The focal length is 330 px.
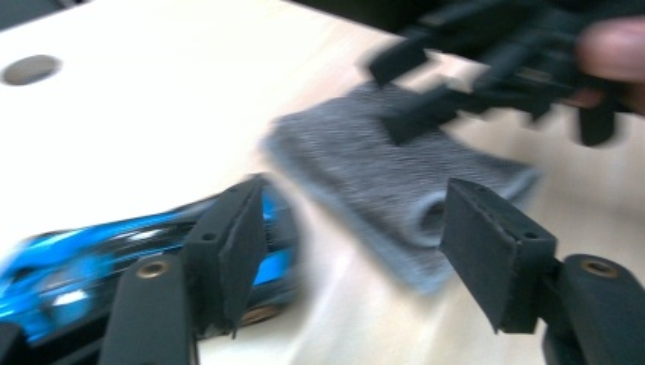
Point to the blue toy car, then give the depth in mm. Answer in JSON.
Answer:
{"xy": [92, 266], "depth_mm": 145}

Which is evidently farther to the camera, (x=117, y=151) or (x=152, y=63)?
(x=152, y=63)

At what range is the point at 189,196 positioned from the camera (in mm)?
207

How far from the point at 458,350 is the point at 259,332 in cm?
9.6

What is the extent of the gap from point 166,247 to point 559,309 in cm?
14.4

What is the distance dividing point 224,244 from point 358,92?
0.19m

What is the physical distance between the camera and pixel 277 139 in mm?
228

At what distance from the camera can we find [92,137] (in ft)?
0.78

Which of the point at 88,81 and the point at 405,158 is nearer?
the point at 405,158

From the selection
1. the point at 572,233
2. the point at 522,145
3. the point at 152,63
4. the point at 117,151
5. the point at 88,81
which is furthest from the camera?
the point at 152,63

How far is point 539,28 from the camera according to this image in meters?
0.14

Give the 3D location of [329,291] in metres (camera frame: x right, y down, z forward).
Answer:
(0.003, 0.057, 0.174)

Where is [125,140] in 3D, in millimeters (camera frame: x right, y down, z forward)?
(-142, -30, 236)

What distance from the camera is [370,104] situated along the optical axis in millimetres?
228

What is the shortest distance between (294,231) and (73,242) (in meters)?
0.11

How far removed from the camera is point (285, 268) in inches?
5.88

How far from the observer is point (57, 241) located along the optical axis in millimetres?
156

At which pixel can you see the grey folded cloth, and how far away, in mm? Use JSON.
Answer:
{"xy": [396, 175], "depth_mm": 200}

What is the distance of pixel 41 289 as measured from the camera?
14.2cm
